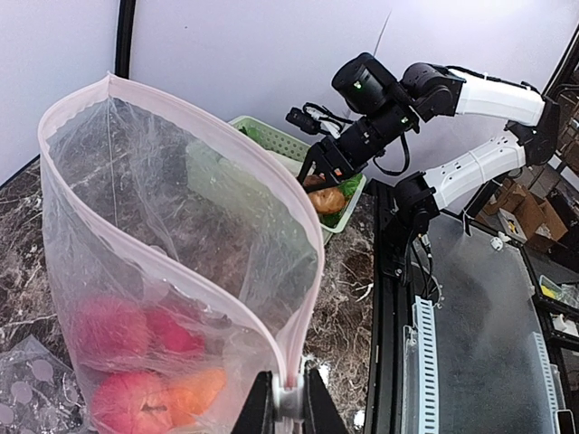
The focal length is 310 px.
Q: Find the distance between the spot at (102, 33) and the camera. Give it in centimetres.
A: That's 56.3 cm.
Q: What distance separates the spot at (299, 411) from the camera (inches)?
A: Estimated at 3.0 in.
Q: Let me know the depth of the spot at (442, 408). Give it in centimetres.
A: 36.5 cm from the camera.
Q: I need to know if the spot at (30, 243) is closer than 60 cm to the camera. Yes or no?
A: yes
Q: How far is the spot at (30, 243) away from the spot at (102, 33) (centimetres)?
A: Around 51.9 cm, point to point.
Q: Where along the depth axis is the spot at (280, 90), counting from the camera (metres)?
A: 0.676 m or so.
